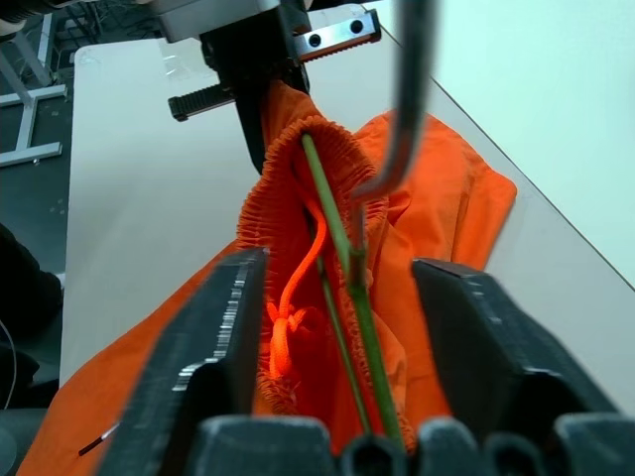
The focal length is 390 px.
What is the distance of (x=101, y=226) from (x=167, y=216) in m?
0.054

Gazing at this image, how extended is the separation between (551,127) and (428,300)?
0.391m

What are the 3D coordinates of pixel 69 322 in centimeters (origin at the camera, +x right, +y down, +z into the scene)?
(-16.6, 6.1, 26.6)

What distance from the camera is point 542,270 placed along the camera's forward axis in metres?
0.287

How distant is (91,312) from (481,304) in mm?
277

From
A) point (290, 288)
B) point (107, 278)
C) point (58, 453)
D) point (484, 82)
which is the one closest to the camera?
point (290, 288)

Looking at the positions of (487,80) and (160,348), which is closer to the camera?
(160,348)

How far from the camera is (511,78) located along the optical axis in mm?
453

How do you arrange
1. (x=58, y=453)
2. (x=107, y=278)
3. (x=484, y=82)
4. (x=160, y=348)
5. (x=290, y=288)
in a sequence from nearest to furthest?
(x=160, y=348) < (x=290, y=288) < (x=58, y=453) < (x=107, y=278) < (x=484, y=82)

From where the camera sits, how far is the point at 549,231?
310mm

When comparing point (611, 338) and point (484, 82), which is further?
point (484, 82)

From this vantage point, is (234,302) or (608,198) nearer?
(234,302)

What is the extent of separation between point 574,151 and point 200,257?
357 mm

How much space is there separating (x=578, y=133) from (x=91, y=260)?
1.510 ft

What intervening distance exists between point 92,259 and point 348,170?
0.794 ft

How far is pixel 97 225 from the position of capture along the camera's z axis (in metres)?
0.323

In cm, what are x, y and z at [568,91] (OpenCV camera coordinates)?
(28.5, -15.8, 43.3)

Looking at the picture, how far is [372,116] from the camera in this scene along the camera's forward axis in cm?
41.4

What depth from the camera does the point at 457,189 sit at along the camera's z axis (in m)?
0.300

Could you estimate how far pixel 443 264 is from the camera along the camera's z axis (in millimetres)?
90

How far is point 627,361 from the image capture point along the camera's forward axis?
0.243 metres

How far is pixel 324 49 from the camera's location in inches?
7.27

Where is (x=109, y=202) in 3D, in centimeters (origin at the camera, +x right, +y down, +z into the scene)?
(-17.7, -2.7, 34.0)
